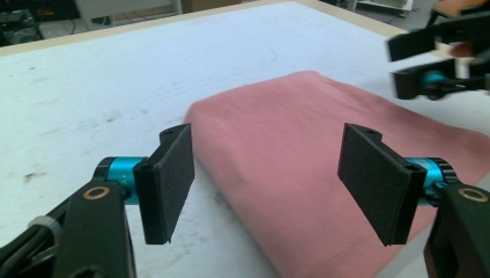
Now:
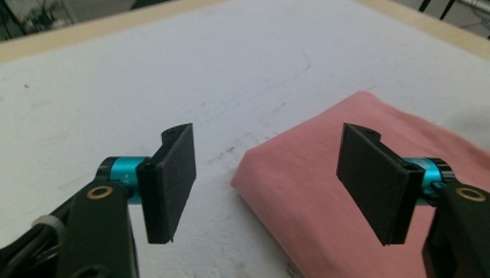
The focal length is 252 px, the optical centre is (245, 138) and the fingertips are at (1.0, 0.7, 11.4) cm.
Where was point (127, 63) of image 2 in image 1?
[119, 55]
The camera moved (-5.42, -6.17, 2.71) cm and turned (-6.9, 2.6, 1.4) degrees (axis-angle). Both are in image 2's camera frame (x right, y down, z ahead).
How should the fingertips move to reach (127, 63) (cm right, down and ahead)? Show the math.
In image 1: (119, 55)
Lens distortion: small
Corrected for the turn = (119, 55) rotated by (6.9, -2.6, -1.4) degrees = (95, 21)
Parallax in y = 21 - 63 = -42 px
Pixels from centre = 21 - 138 = -117 px
Depth = (focal length × move down - pixels from centre × move ahead) / parallax = (252 × (-6.17) - (-117) × 2.71) / (-42) = (-1554.84 - (-317.07)) / (-42) = -1237.77 / (-42) = 29.5 cm
Right of the camera ≈ -13.9 cm
Down from the camera ≈ -9.0 cm
Offset = (right, down, depth) - fingertips = (-13.9, -9.0, 29.5) - (1.0, 0.7, 11.4) = (-14.9, -9.7, 18.1) cm
Between the fingers? no
